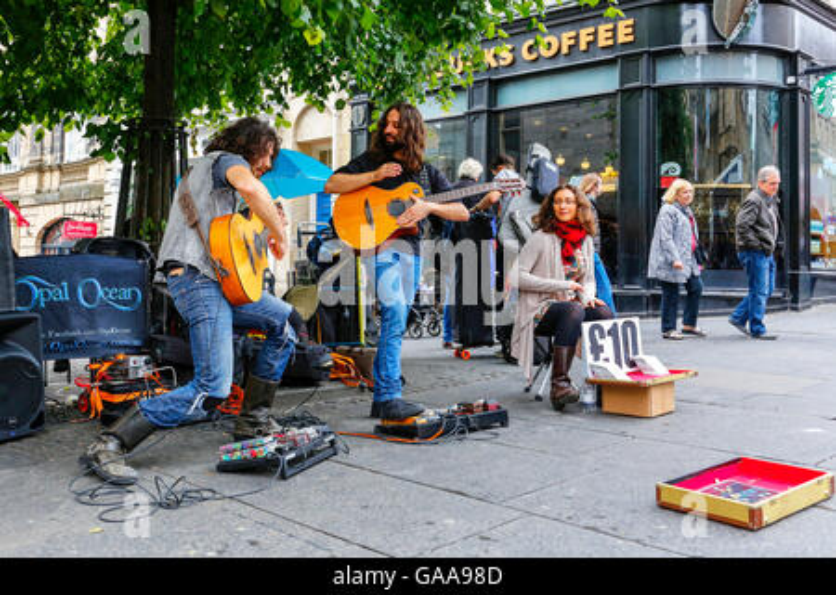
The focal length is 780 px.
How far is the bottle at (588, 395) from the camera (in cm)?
533.6
